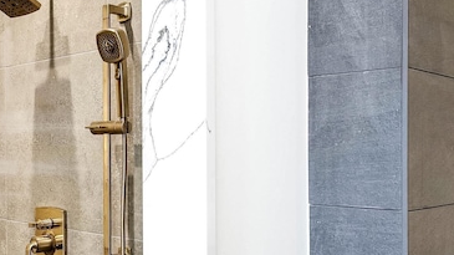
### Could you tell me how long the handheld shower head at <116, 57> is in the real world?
It measures roughly 0.25 m.

